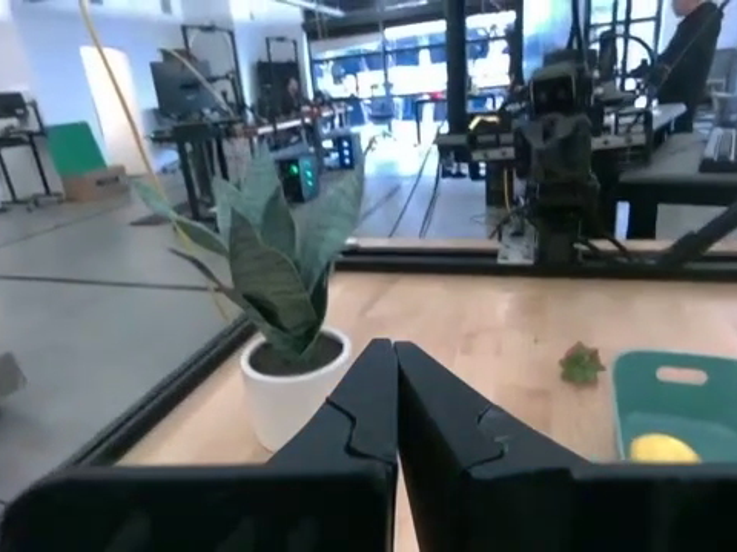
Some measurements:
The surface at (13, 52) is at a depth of 16.2 ft.
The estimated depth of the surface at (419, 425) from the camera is 0.3 ft.
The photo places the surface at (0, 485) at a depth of 5.1 ft.
